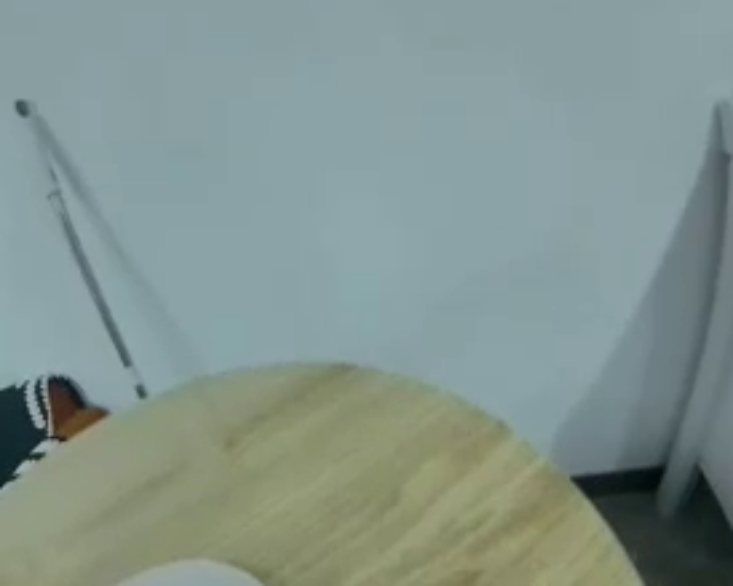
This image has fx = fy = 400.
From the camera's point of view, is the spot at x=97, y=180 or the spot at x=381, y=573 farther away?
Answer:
spot at x=97, y=180
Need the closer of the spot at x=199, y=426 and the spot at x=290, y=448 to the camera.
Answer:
spot at x=290, y=448
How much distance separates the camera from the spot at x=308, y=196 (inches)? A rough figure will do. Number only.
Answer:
25
